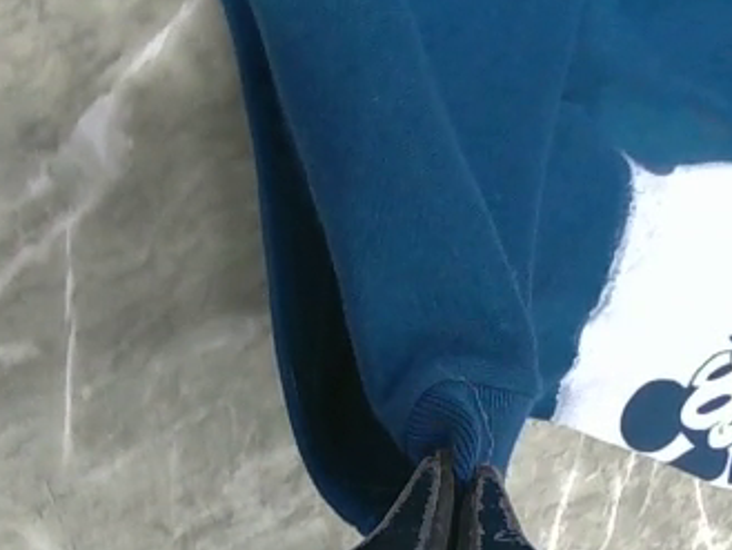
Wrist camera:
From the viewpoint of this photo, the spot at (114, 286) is 23cm away.
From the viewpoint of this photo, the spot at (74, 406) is 23cm away.
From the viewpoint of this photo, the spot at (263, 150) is 22cm away.
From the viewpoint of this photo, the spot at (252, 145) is 23cm away.
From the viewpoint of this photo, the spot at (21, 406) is 22cm away.
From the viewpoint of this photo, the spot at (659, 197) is 26cm away.
